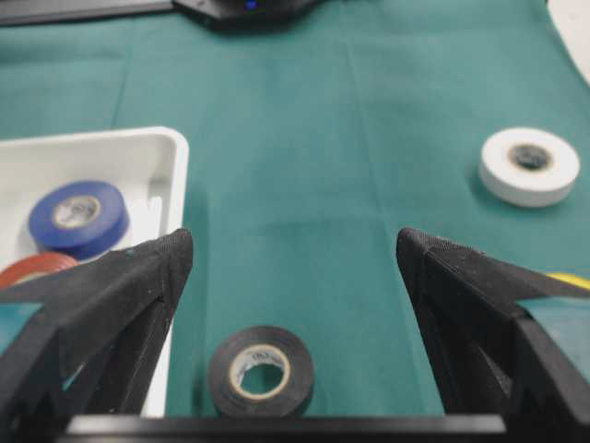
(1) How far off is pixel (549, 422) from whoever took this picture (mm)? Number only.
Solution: 87
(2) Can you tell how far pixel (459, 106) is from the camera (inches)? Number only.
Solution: 22.2
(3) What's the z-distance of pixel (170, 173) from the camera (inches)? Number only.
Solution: 19.8
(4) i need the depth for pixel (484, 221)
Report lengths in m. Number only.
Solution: 0.464
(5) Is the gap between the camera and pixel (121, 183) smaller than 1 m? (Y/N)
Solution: Y
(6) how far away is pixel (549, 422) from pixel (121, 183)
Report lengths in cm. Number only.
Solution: 47.3
